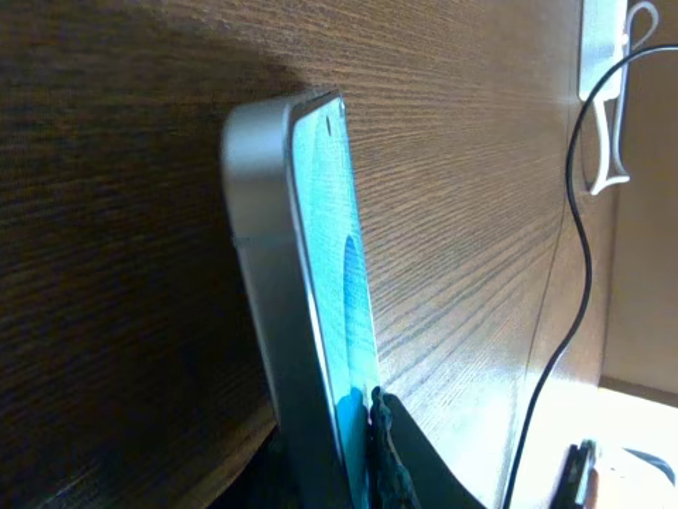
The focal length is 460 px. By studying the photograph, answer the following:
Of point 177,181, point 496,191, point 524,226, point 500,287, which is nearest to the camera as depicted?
point 177,181

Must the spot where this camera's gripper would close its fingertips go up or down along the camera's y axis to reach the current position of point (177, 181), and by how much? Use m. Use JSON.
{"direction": "up", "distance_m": 0.047}

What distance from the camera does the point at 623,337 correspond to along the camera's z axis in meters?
0.81

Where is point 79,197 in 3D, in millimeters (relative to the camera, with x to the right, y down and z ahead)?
(-39, -9, 69)

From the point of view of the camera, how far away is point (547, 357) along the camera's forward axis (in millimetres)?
364

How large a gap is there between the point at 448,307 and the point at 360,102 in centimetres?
9.7

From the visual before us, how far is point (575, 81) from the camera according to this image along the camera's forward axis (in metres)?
0.35

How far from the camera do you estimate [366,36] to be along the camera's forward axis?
0.12m

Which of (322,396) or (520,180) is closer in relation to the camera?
(322,396)

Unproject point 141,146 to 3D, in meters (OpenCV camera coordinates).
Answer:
(-0.032, -0.018, 0.076)

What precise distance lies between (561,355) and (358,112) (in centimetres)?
37.2

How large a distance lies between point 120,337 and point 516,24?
232mm

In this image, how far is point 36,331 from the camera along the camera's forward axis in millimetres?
66

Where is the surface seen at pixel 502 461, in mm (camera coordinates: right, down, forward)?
(101, 128, 280)

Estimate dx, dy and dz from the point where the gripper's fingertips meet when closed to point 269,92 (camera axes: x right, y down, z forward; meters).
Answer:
(-0.016, -0.068, 0.002)

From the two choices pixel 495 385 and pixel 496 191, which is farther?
pixel 495 385

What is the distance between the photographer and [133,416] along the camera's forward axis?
3.11 inches

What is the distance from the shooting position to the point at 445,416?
196 mm

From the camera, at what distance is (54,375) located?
0.07m

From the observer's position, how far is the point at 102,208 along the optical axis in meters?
0.07

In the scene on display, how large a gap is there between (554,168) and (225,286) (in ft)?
0.97

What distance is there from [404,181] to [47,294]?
0.11 metres

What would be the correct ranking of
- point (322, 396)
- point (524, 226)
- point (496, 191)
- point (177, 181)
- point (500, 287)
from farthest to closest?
point (524, 226) → point (500, 287) → point (496, 191) → point (177, 181) → point (322, 396)

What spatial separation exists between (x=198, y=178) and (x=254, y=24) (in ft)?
0.11

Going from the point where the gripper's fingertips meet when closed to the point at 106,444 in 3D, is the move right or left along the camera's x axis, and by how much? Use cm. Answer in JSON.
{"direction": "left", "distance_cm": 4.0}

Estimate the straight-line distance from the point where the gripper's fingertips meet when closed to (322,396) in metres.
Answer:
0.04

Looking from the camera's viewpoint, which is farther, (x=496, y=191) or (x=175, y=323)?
(x=496, y=191)
